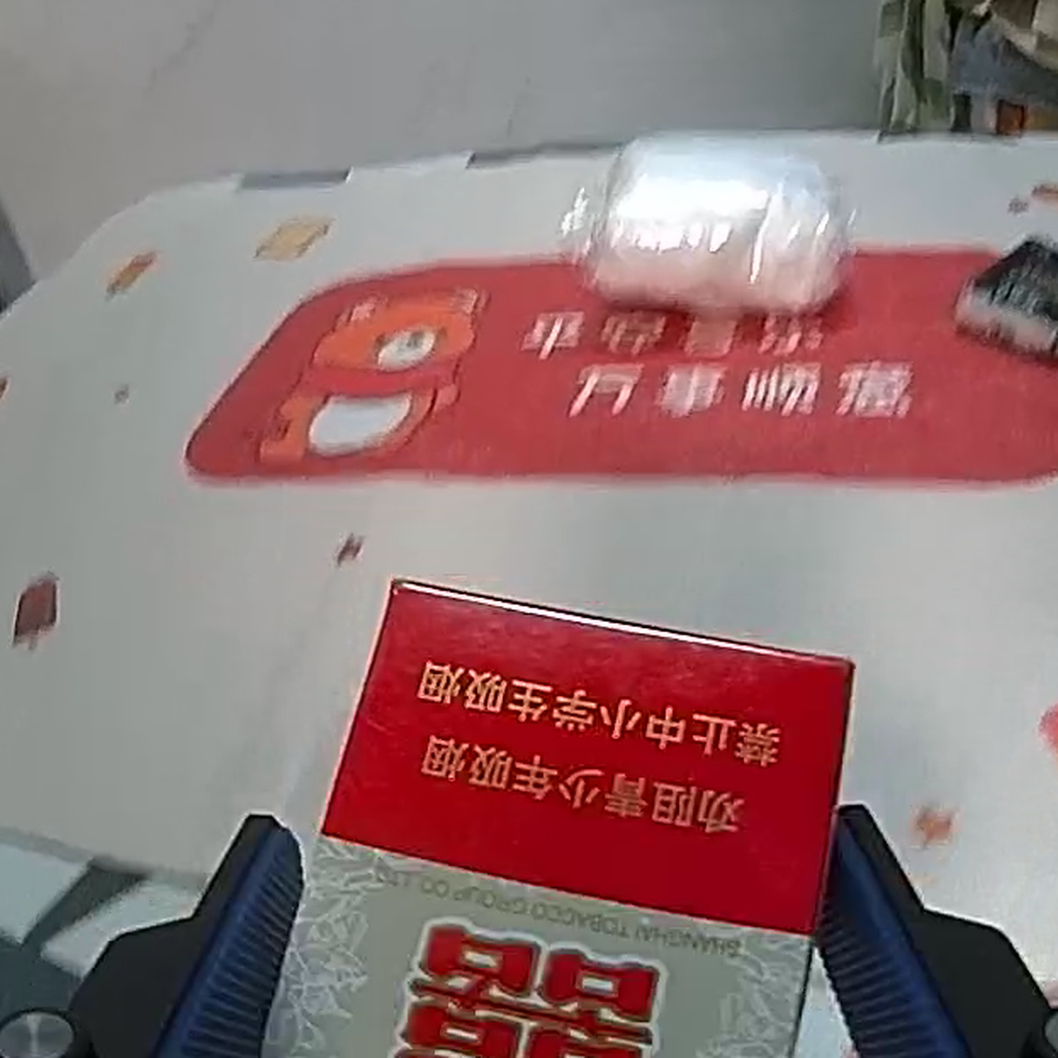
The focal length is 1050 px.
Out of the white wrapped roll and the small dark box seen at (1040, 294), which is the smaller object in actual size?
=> small dark box
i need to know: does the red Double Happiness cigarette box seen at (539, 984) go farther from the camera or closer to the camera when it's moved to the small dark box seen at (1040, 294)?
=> farther
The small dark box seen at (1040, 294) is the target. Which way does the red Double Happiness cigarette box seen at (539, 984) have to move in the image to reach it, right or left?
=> right
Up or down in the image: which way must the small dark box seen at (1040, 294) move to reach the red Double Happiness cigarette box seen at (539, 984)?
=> down
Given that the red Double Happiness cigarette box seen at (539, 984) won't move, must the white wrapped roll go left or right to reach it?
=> left
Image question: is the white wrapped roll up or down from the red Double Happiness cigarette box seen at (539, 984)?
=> up
